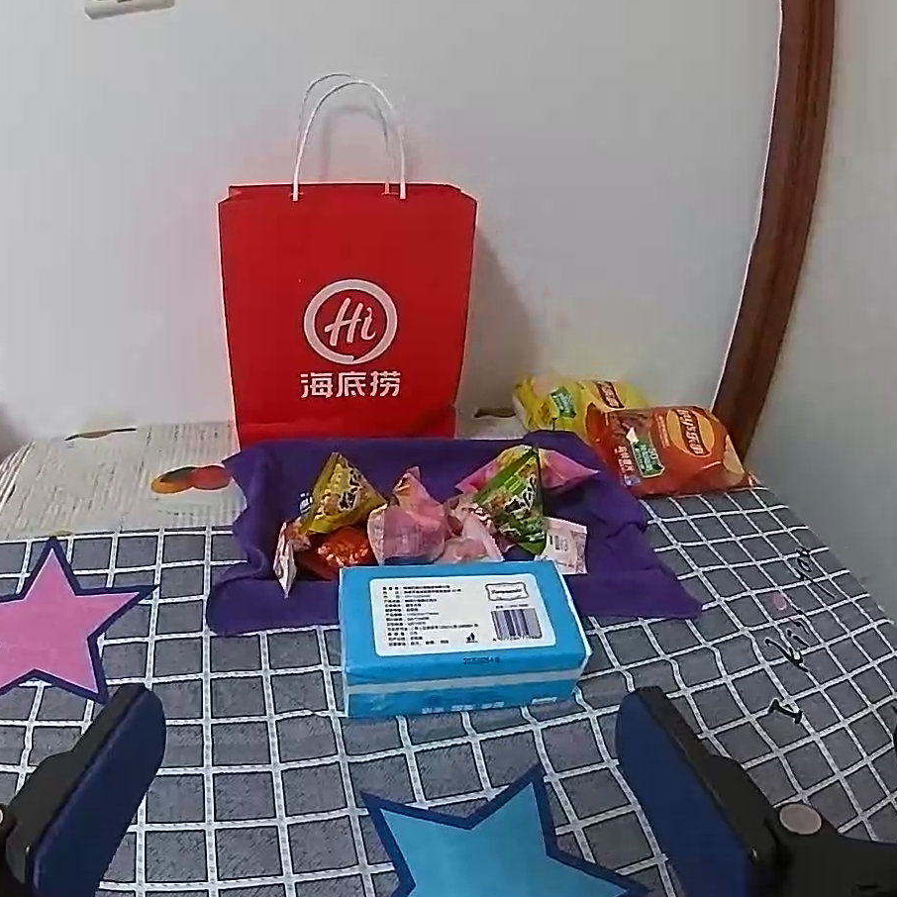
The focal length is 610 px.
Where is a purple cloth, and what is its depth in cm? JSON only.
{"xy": [629, 581], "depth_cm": 45.3}
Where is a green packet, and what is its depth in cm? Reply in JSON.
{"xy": [513, 496], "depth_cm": 47.4}
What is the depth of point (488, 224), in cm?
60.8
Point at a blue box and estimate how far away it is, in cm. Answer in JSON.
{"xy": [480, 635], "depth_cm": 37.2}
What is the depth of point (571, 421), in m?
0.64
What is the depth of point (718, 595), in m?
0.48
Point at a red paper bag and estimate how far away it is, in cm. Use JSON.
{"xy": [348, 282], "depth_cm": 50.2}
